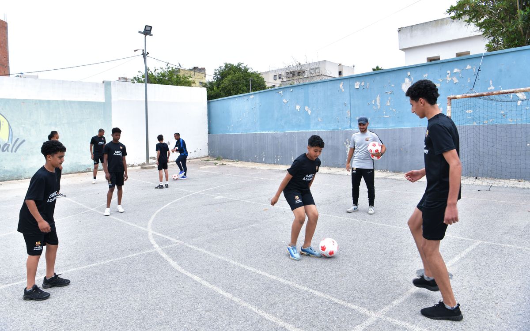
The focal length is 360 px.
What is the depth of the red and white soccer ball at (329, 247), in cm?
505.1
